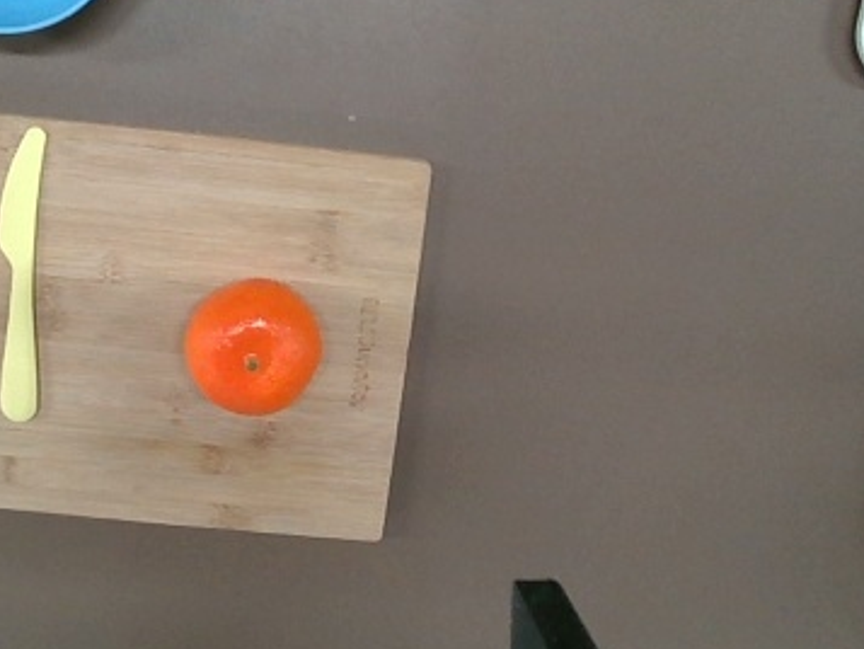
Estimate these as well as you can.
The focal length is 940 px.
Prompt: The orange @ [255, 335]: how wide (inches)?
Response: ~2.9in

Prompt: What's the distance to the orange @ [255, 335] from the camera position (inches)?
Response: ~19.7in

